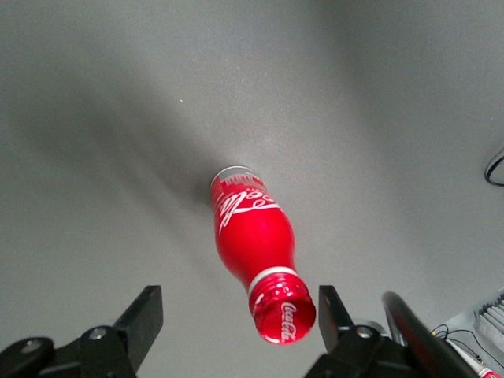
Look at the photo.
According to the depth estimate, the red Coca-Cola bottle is 167 mm from the camera.
